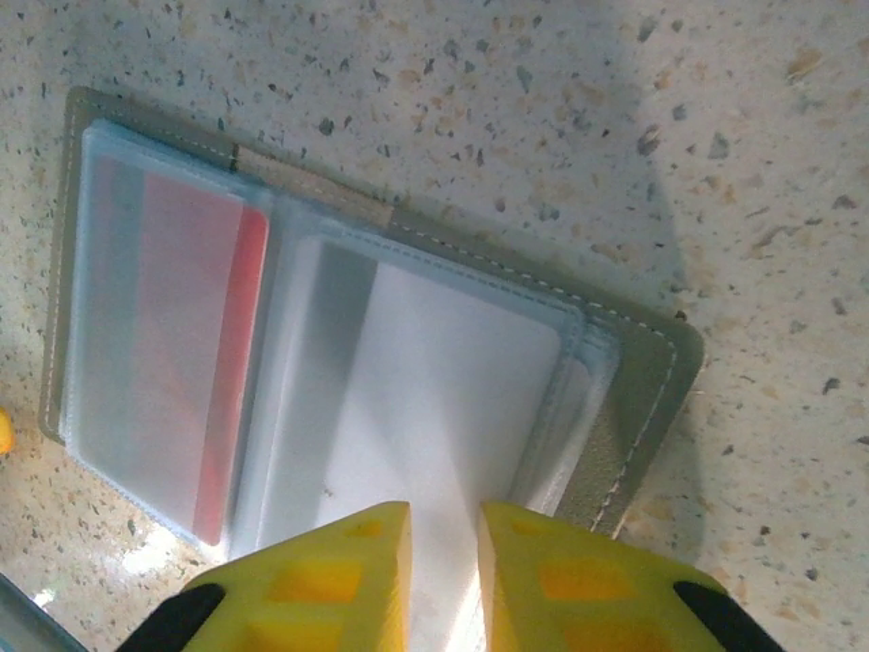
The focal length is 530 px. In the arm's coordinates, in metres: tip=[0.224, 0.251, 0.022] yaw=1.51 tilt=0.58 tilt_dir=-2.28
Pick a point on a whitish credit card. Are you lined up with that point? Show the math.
Whitish credit card: at (435, 394)
Going straight down, the gripper lands at: (456, 517)
Offset right in the image ≈ -0.003 m
Offset up in the image ≈ 0.024 m
Image right, in the arm's axes = (cos(yaw), sin(yaw)) = (cos(1.51), sin(1.51)) = (0.061, 0.998)
Image up, in the arm's axes = (-sin(yaw), cos(yaw)) = (-0.998, 0.061)
Move = offset right × image right + offset up × image up = -0.003 × (0.061, 0.998) + 0.024 × (-0.998, 0.061) = (-0.024, -0.002) m
Target = tip + move = (0.224, 0.251) + (-0.024, -0.002) = (0.200, 0.249) m
Distance to move = √((-0.024)² + (-0.002)²) = 0.024 m
Lined up (within 0.02 m)? 0.024 ≥ 0.02, so no
